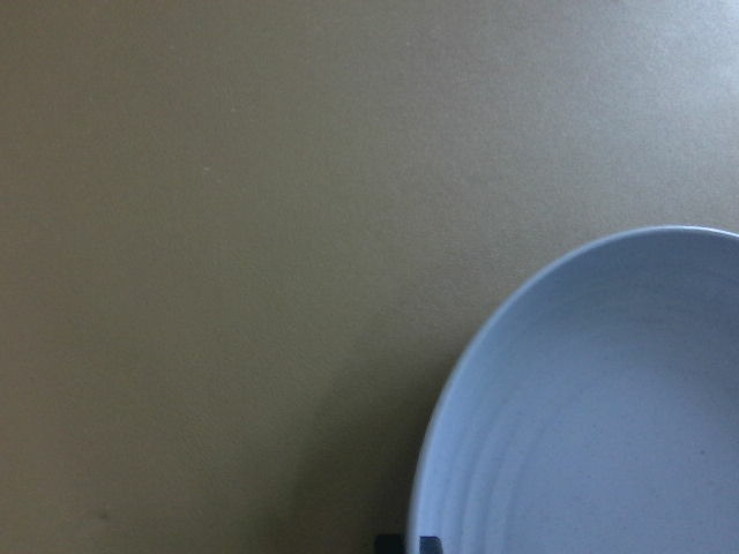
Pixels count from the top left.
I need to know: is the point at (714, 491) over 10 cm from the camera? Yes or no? Yes
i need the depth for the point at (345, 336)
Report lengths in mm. Approximately 170 mm
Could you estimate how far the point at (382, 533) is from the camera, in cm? Approximately 16.1 cm
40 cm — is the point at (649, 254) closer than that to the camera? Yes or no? Yes
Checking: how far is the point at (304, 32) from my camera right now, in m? Approximately 0.188 m
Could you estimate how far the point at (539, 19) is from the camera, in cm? Approximately 21.9 cm
